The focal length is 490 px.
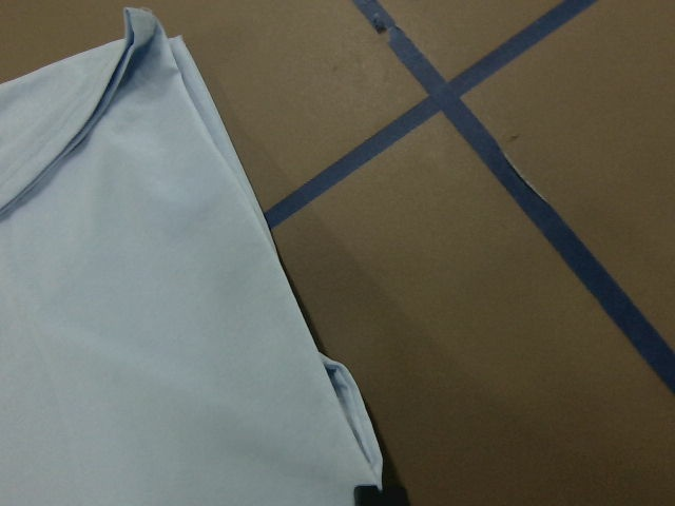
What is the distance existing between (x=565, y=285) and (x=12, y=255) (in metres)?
0.296

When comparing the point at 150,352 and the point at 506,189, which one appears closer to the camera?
the point at 506,189

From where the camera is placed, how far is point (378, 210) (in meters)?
0.226

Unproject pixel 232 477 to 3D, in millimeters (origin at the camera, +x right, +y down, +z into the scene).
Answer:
(-46, 98, 211)

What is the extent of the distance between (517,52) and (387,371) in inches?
6.20

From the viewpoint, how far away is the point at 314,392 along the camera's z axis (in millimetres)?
207

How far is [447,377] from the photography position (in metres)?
0.198

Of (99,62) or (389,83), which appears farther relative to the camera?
(99,62)

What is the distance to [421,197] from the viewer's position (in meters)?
0.221

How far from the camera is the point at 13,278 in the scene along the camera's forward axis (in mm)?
279

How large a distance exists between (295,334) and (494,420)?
89 millimetres

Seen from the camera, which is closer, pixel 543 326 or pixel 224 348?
pixel 543 326

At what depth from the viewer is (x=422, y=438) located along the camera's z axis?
0.639 feet

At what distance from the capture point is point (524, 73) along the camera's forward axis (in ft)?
0.729

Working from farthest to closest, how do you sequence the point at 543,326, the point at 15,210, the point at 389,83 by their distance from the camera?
the point at 15,210, the point at 389,83, the point at 543,326

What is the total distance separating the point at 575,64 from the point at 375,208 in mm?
108

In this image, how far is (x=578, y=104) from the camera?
21.1 centimetres

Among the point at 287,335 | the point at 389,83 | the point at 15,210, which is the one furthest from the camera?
the point at 15,210

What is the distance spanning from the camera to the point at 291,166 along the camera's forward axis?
24.7 cm

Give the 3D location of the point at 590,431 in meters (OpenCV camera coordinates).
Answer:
(0.092, 0.066, 0.178)

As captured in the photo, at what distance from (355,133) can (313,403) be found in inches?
5.07

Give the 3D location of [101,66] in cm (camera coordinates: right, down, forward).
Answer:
(-14.5, -11.3, 29.8)

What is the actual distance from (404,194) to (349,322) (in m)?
0.063
